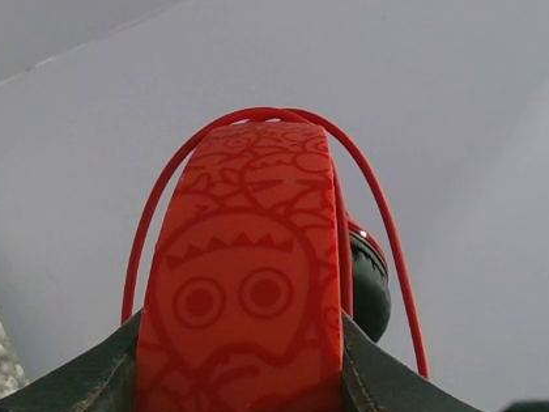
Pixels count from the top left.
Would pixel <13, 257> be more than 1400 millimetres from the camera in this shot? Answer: no
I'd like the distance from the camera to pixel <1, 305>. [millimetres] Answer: around 759 millimetres
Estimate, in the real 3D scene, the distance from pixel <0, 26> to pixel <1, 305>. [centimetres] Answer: around 36.4 centimetres
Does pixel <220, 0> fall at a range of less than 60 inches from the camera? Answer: yes
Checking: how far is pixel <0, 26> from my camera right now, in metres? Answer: around 0.627 metres
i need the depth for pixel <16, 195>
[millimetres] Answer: around 778 millimetres
